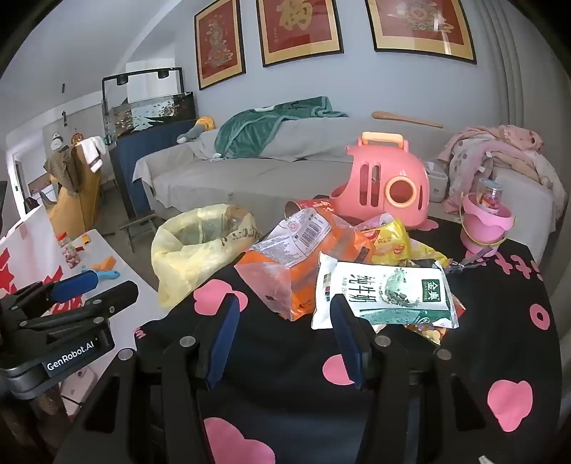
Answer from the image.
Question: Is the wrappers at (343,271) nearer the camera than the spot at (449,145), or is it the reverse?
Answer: the wrappers at (343,271)

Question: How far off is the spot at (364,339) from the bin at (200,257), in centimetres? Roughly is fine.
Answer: approx. 32 centimetres

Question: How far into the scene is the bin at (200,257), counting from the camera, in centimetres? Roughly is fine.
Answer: approx. 35 centimetres

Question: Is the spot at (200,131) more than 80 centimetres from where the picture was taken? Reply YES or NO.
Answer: YES

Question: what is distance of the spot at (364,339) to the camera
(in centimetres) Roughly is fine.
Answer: approx. 8 centimetres

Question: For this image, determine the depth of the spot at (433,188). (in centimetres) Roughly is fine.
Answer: approx. 62 centimetres

